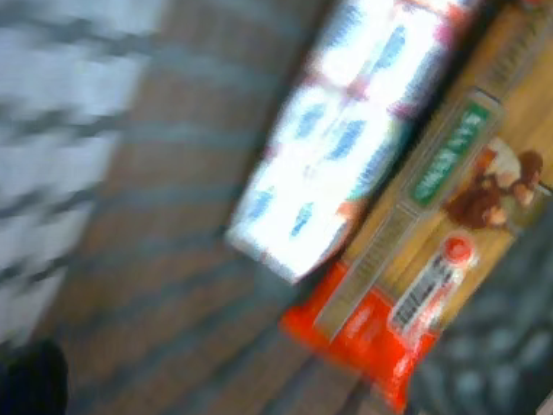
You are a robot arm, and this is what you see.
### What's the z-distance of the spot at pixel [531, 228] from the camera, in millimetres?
275 mm.

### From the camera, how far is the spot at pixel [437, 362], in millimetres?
313 mm.

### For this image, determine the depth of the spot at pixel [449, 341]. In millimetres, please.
308 mm.

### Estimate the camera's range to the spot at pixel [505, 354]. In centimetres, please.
29.2 cm.

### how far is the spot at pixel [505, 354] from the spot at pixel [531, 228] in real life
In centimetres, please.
8.6 cm.

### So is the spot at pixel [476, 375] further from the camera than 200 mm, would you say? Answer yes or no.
Yes.

